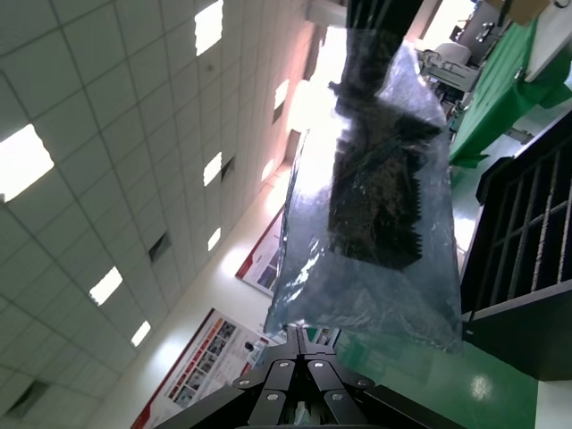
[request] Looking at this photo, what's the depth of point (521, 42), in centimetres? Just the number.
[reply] 173
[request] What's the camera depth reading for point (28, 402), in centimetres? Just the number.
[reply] 487
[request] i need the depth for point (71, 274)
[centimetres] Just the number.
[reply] 437
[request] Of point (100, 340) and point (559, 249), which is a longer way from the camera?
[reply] point (100, 340)
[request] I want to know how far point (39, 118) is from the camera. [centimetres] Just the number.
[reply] 300
